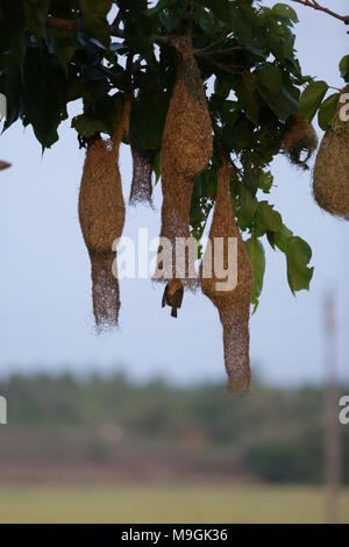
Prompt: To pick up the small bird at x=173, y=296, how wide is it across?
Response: It measures about 4.6 centimeters.

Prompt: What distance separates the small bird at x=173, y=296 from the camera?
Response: 417.2 centimeters, roughly.

